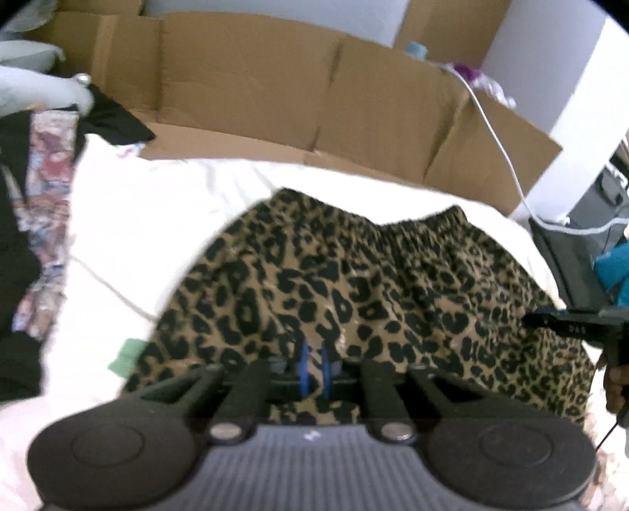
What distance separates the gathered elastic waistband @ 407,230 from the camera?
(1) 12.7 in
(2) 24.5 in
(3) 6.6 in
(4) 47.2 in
(1)
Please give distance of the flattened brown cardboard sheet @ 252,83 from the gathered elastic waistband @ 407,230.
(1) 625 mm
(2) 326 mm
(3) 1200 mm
(2)
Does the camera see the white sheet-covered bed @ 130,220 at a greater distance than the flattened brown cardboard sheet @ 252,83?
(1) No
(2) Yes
(1)
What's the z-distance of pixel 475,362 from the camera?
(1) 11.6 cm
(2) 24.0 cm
(2)
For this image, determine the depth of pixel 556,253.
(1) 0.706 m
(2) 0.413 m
(2)
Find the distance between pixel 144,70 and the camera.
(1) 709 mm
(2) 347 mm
(2)
